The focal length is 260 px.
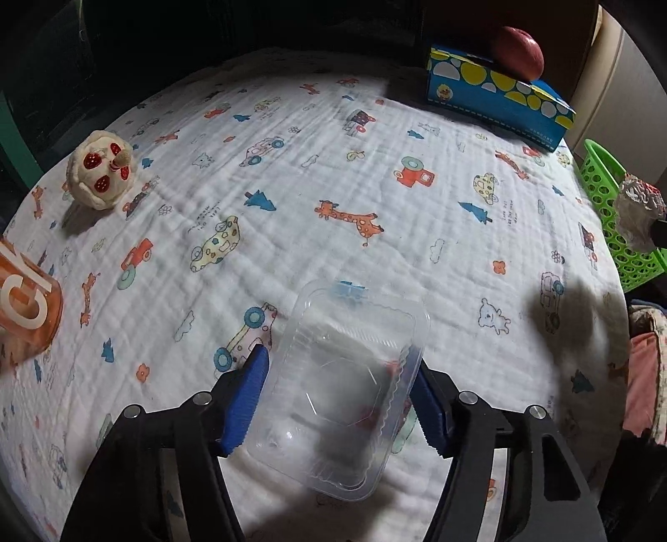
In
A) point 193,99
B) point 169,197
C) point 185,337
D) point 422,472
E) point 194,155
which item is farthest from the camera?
point 193,99

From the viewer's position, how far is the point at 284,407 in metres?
0.120

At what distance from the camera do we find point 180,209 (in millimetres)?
183

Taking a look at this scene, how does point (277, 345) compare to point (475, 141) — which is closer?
point (277, 345)

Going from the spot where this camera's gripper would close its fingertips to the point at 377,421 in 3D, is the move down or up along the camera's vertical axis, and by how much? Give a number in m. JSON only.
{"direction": "down", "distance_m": 0.035}

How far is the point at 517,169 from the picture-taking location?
8.32 inches

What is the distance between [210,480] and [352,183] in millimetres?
201

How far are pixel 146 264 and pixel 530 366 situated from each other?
0.922 feet

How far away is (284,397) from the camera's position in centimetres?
12.2

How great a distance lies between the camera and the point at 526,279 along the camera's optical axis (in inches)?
5.99

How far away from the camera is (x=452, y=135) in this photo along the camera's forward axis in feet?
0.770

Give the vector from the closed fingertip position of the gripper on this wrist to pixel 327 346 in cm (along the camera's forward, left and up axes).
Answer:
(0.4, 0.3, 0.1)

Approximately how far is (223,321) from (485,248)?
185mm

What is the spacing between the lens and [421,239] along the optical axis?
167mm

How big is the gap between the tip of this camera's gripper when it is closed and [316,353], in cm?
0.9

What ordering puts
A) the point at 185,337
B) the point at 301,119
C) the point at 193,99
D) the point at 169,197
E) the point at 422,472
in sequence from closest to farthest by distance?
1. the point at 422,472
2. the point at 185,337
3. the point at 169,197
4. the point at 301,119
5. the point at 193,99

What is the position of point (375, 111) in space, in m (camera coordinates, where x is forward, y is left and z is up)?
(0.254, -0.051, 0.206)

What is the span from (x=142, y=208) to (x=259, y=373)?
205mm

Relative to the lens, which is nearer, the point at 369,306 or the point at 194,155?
the point at 369,306

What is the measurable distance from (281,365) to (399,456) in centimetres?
8.0

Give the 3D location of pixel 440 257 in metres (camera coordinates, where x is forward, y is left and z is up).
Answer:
(0.161, -0.072, 0.018)

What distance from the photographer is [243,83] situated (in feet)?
1.070

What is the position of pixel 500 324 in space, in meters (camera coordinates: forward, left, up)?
(0.138, -0.107, -0.026)

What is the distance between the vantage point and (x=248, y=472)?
10.2cm

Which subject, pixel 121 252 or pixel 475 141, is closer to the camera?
pixel 121 252

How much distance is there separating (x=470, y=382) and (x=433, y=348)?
3.1cm

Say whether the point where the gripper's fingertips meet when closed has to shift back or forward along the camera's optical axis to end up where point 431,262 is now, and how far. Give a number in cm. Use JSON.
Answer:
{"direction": "forward", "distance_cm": 2.9}
